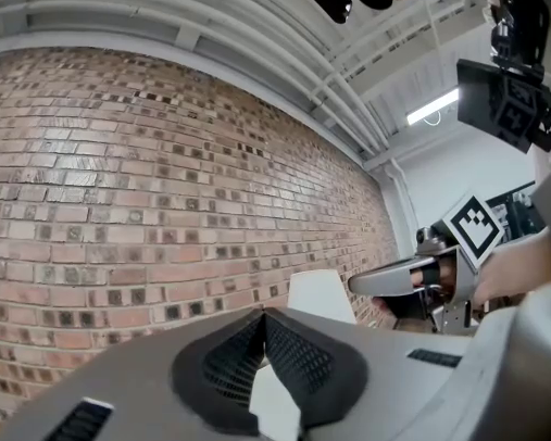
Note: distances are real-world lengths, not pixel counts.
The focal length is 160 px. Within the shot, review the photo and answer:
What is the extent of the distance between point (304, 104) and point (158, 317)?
2.299 meters

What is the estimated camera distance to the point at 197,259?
49.2 cm

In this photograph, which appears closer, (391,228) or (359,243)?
(359,243)

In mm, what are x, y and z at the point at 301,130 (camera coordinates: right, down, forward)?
(232, -761, 1304)

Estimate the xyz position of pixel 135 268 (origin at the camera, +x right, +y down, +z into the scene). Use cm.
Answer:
(-39.8, 13.8, 35.6)

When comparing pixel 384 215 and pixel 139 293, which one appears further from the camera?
pixel 384 215

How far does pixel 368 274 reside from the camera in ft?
0.596

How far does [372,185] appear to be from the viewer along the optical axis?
2.402 m

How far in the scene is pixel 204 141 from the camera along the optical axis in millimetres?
644

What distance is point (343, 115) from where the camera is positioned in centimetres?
157.5

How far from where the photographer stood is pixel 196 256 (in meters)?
0.491

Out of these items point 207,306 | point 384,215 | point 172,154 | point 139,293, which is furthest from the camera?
point 384,215

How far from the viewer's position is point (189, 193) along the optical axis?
53.8 centimetres

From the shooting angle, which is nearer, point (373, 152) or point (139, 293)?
point (139, 293)

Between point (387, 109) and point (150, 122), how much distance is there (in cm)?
273.2

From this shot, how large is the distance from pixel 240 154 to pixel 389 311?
80.0cm

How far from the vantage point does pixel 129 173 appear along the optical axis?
1.338 ft

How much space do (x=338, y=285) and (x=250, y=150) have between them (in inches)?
29.09

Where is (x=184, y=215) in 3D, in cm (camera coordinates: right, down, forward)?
(-31.0, -1.9, 50.4)

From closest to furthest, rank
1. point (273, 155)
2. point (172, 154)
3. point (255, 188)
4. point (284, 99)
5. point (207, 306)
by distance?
point (207, 306)
point (172, 154)
point (255, 188)
point (273, 155)
point (284, 99)

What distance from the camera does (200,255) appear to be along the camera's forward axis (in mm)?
502

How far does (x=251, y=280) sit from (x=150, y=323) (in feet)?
1.239

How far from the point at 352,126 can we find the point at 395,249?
6.527 feet
